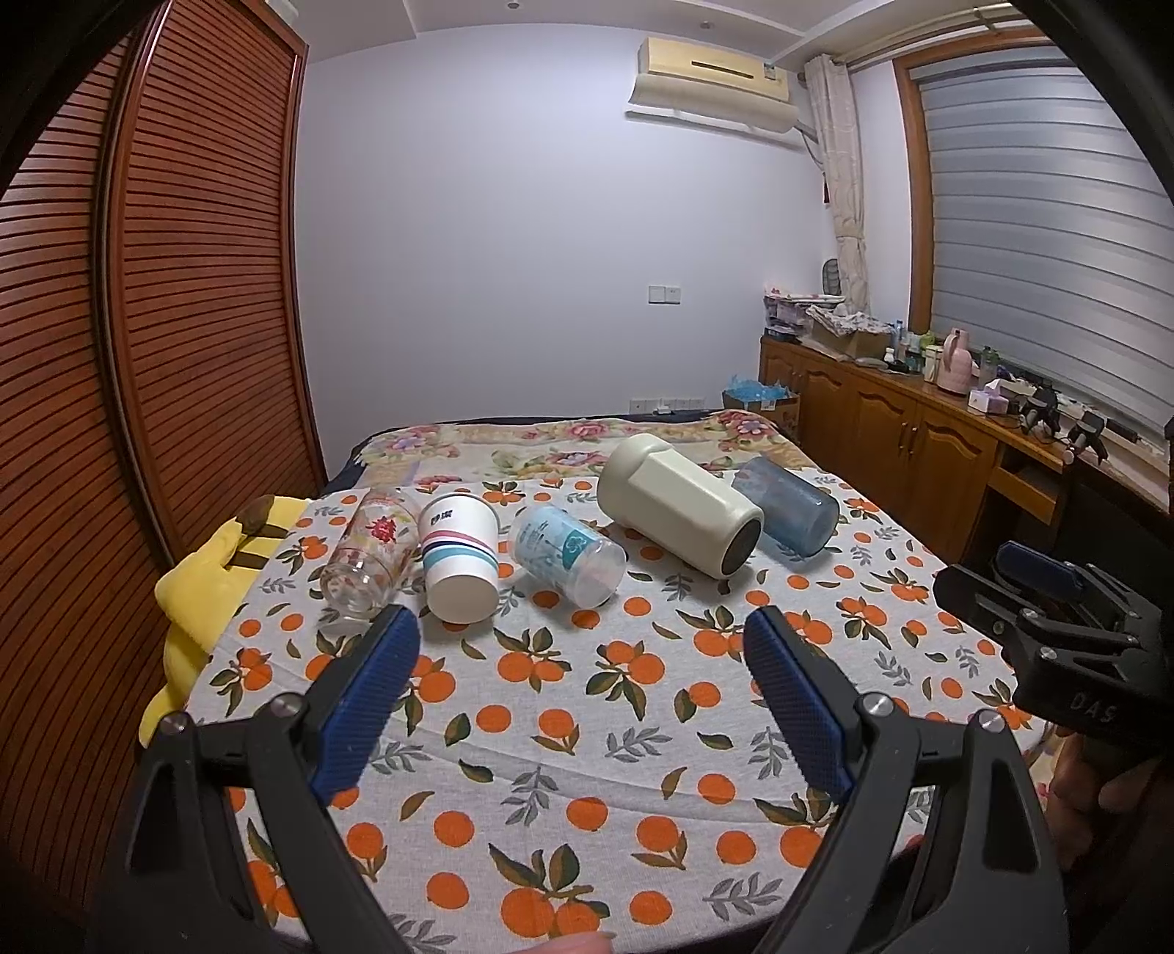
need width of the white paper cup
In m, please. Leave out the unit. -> 0.053
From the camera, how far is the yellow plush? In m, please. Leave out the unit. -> 0.424
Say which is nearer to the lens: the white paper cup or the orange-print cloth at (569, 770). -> orange-print cloth
